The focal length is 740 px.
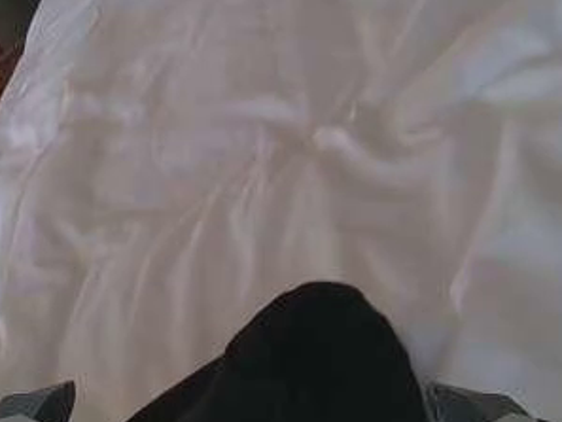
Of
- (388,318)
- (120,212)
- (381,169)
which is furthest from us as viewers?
(120,212)

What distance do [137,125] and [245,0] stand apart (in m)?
0.179

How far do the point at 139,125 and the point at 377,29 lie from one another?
0.274 meters

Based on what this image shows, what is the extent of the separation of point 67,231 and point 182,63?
0.749 ft

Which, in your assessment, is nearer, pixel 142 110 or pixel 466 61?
pixel 466 61

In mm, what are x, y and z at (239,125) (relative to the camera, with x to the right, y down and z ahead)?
(-35, -70, 617)

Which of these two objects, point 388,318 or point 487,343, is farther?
point 388,318

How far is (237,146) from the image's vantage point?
0.598m

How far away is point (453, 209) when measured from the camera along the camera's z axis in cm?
39.8

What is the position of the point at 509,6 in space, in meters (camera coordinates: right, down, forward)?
(0.141, -0.127, 0.475)

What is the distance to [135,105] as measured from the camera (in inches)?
31.10

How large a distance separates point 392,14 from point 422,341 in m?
0.321

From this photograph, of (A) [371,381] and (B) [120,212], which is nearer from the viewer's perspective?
(A) [371,381]

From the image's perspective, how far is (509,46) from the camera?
17.84 inches

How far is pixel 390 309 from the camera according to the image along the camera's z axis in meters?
0.375

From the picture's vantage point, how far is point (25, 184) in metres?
0.809

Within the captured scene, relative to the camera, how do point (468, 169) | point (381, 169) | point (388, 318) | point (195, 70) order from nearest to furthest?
1. point (388, 318)
2. point (468, 169)
3. point (381, 169)
4. point (195, 70)

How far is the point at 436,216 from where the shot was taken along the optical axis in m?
0.402

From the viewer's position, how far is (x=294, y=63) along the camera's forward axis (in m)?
0.632

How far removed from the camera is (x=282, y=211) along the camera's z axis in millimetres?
491

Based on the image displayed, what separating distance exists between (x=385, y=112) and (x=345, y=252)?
4.85 inches

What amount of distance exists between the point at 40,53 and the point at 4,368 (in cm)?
89.7

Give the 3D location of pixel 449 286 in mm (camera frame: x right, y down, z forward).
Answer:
(80, 37, 364)
